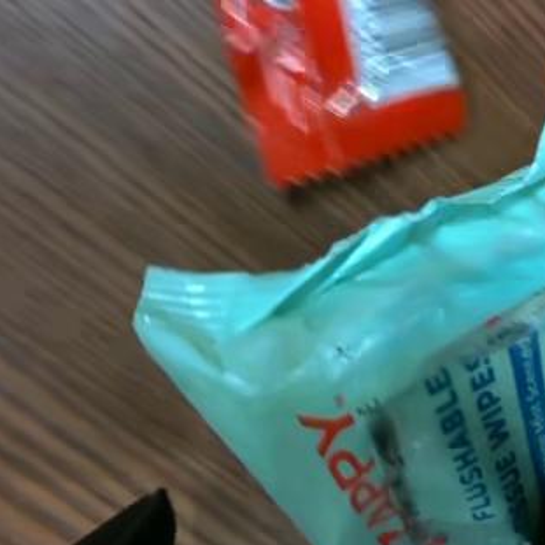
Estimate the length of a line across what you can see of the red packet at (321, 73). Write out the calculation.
Physical span ≈ 3.3 cm
Opposite edges: (242, 98), (444, 35)
Apparent span = √((444 − 242)² + (98 − 35)²) = 212 px
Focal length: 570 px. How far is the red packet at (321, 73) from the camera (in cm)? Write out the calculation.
Depth = focal length × physical span / apparent span = 570 × 3.3 / 212 = 8.9 cm
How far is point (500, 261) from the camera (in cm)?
8.4
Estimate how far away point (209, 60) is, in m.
0.092
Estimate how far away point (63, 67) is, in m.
0.090
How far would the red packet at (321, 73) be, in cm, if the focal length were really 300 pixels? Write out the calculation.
Depth = focal length × physical span / apparent span = 300 × 3.3 / 212 = 4.7 cm
